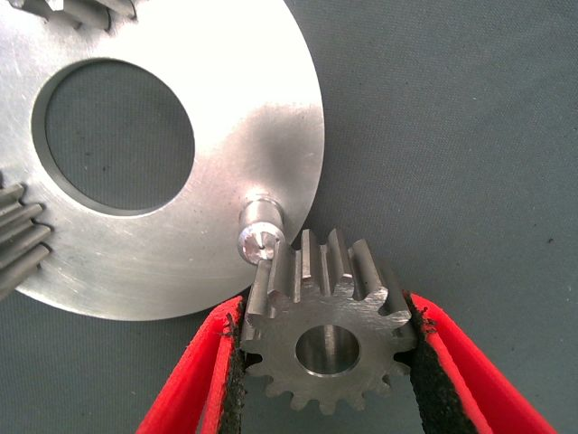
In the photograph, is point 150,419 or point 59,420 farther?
point 59,420

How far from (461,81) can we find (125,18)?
0.11 metres

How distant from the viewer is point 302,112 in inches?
4.72

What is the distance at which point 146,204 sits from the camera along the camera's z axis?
4.99 inches

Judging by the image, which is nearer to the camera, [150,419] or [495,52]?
[150,419]

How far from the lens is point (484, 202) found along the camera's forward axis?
0.14 metres

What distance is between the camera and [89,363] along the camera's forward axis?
0.15 m

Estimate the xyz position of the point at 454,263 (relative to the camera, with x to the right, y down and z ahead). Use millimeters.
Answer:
(70, 17, 150)

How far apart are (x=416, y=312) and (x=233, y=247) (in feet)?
0.25

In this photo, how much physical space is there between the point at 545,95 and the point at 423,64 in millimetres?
50

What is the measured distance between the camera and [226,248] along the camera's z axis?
13.4 cm

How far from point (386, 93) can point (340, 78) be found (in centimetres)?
1.8

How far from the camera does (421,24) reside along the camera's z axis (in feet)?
0.38

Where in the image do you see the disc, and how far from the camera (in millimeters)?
[226, 118], 118 millimeters

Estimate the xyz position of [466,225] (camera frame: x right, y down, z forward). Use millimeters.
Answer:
(72, 1, 144)

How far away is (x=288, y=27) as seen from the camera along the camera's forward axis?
11.0cm

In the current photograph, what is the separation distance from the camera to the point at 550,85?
0.13 meters

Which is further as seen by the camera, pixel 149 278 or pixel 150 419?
pixel 149 278
